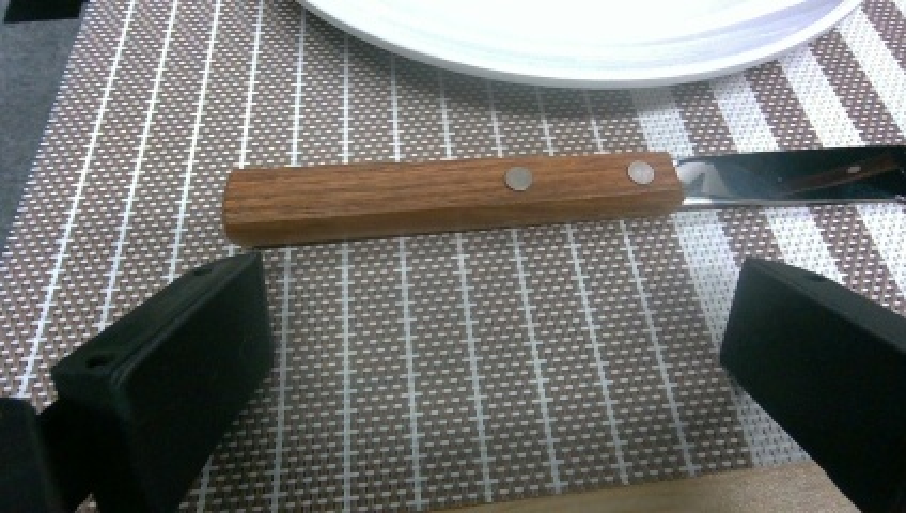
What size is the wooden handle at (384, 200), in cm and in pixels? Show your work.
Actual size ≈ 9.7 cm
Endpoints: (222, 209), (681, 185)
Apparent size = √((681 − 222)² + (209 − 185)²) = 460 px
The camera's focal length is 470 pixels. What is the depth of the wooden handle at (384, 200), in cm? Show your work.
Depth = focal length × actual size ÷ apparent size = 470 × 9.7 ÷ 460 = 9.9 cm
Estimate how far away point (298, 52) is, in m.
0.129
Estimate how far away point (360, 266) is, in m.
0.102
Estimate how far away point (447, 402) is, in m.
0.091
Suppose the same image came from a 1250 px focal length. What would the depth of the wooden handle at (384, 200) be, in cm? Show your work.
Depth = focal length × actual size ÷ apparent size = 1250 × 9.7 ÷ 460 = 26.4 cm
